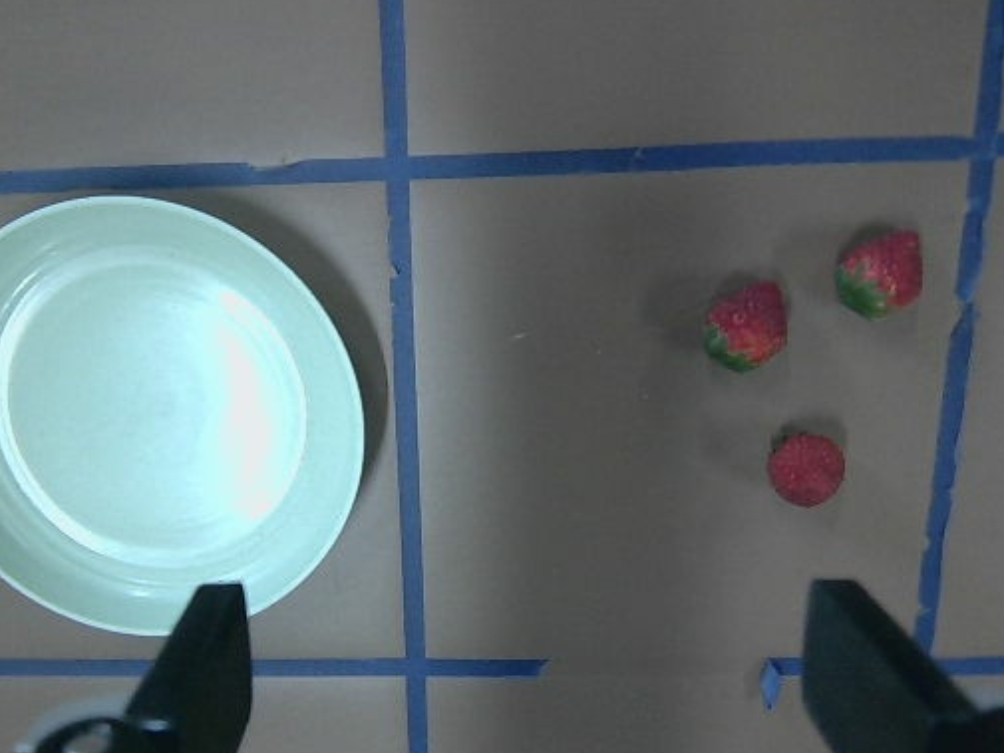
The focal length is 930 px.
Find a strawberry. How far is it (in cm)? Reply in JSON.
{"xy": [881, 271], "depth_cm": 36.3}
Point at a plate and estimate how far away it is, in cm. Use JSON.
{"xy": [138, 404], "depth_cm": 41.6}
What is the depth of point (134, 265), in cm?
39.6
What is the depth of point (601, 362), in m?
0.41
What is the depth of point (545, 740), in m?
0.46
